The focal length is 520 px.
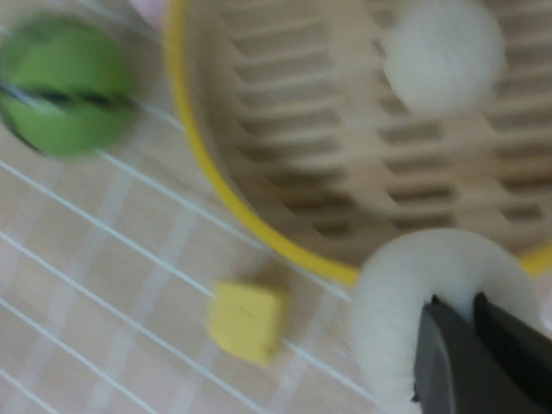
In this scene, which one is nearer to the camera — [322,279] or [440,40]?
[440,40]

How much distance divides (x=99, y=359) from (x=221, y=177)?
15.8cm

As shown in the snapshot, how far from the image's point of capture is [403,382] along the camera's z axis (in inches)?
5.04

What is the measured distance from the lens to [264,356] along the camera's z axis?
0.269 m

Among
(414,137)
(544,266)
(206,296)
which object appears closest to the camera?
(544,266)

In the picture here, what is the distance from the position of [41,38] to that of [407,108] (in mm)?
195

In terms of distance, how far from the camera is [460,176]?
26.2 cm

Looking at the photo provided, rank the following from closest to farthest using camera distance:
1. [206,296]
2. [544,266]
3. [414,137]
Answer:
[544,266] < [414,137] < [206,296]

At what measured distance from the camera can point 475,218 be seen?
0.848 ft

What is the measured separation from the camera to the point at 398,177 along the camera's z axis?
0.268 meters

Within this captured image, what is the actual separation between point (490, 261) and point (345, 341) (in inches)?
7.12

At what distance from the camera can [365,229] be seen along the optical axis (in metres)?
0.266

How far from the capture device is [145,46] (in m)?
0.329

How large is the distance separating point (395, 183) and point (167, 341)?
0.166 m

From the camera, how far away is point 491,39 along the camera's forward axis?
237 millimetres

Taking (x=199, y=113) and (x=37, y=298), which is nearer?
(x=199, y=113)

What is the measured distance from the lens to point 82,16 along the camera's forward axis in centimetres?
33.9

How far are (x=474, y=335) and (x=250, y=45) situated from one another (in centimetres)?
21.6

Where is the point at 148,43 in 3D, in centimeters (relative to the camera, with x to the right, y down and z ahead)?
(-8.1, -10.4, 32.9)

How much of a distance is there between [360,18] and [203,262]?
0.536ft

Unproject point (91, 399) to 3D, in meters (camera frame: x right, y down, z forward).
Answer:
(-0.117, 0.122, 0.325)

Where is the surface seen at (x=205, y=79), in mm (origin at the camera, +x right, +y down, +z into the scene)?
(-39, -70, 284)
